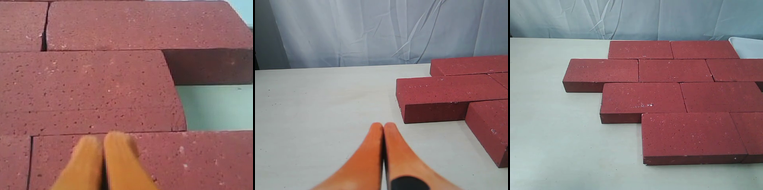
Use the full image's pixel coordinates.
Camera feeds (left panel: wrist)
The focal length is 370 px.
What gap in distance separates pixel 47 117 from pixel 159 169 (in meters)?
0.100

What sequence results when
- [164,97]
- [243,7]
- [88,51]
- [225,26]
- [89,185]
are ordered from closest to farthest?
[89,185] → [164,97] → [88,51] → [225,26] → [243,7]

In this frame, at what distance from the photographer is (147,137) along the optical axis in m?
0.299

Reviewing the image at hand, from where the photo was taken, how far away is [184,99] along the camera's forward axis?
416 millimetres

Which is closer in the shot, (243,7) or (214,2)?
(214,2)

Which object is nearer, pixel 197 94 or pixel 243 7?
pixel 197 94

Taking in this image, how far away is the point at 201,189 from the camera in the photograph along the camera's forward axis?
10.46 inches

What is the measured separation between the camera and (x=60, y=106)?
32.1 centimetres

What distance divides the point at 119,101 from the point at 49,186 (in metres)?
0.101

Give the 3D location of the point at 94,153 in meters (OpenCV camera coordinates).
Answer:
(-0.009, 0.016, 0.103)

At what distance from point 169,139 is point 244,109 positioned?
0.476ft

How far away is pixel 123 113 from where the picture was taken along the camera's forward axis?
1.046 ft

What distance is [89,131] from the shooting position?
0.300 meters

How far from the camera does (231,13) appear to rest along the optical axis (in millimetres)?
472

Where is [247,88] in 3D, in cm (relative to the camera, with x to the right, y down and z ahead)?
(13.7, -0.8, 43.7)

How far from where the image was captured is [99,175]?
0.093 meters

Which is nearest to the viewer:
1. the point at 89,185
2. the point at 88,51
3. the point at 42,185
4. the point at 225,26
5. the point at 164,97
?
the point at 89,185

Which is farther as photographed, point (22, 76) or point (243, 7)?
point (243, 7)

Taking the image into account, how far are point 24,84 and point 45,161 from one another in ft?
0.308

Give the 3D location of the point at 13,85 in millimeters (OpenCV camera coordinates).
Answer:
(-103, -8, 338)

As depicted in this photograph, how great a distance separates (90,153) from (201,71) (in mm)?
337

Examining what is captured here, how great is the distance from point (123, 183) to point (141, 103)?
9.50 inches

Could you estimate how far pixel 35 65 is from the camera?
364mm
